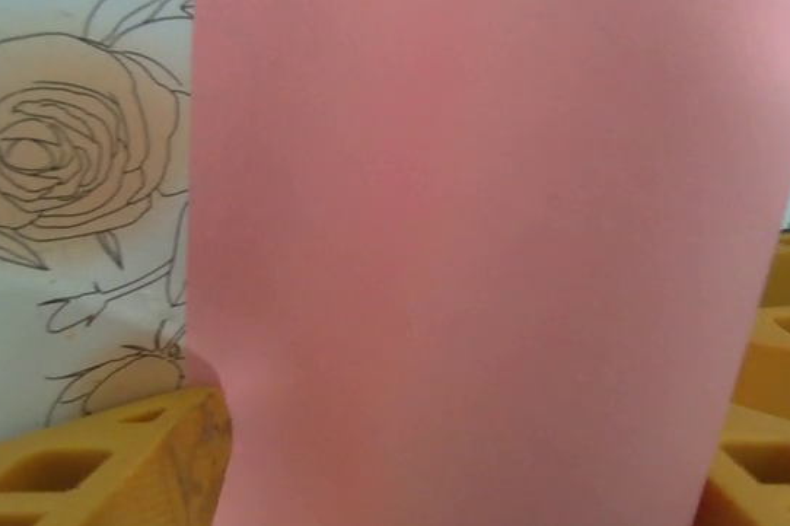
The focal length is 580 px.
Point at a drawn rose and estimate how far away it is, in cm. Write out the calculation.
Pixel: (64, 131)
Edge pixels: (64, 35), (64, 238)
Size in pixels = 238 - 35 = 203 px
Real size ≈ 2.6 cm
Distance from the camera = focal length · real size / size in pixels = 580 · 2.6 / 203 = 7.4 cm
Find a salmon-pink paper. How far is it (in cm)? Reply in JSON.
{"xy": [456, 185], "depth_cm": 8.0}
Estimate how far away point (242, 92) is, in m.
0.08
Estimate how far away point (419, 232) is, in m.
0.08
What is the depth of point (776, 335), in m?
0.10
